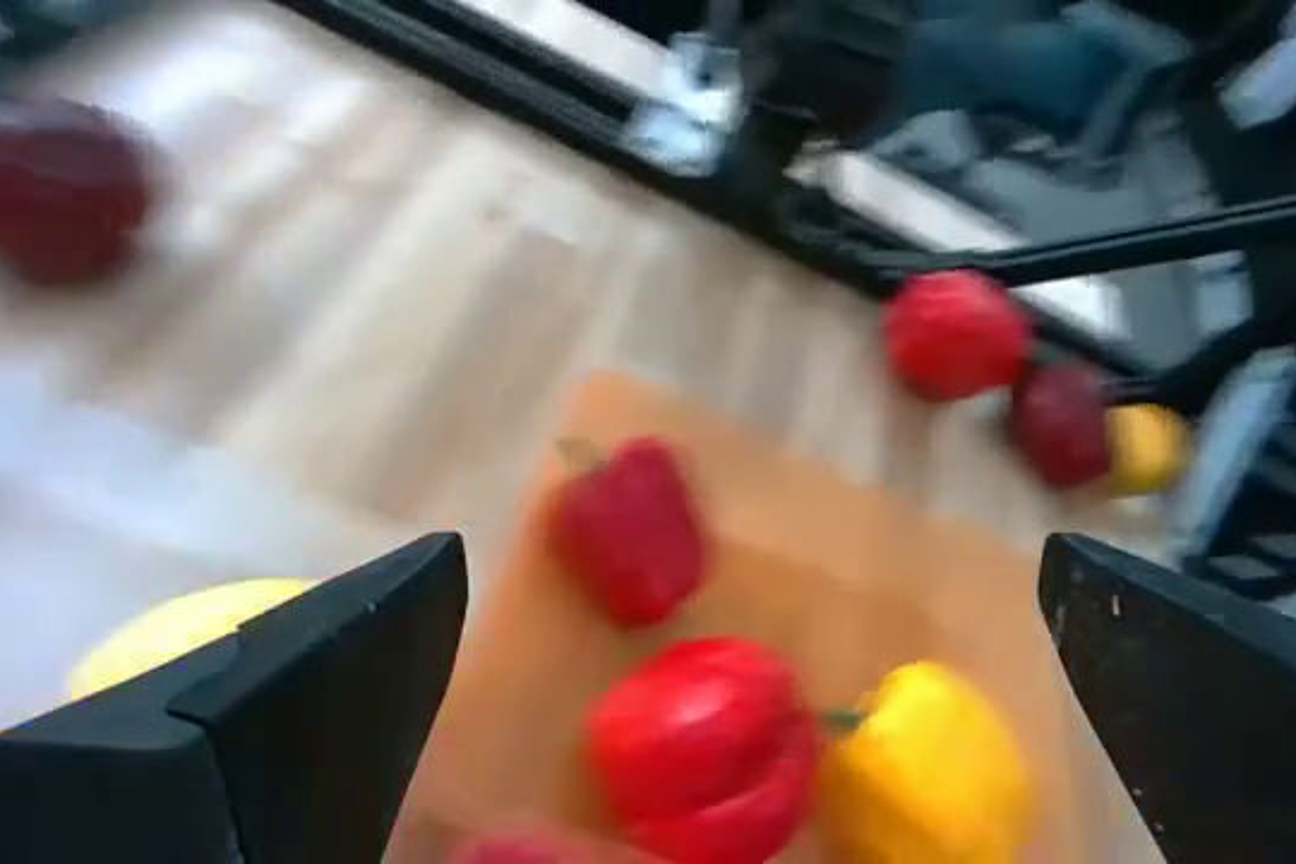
From the image, estimate how long the maroon apple located at (1057, 421) really is. No need to be exact. Best guess, 8 centimetres.
Give the depth of the maroon apple located at (1057, 421) relative to the camera. No need to be exact. Maybe 50 centimetres.
Which has more distance from the camera: the yellow bell pepper located at (922, 771) or the yellow lemon located at (193, 620)? The farther one is the yellow bell pepper.
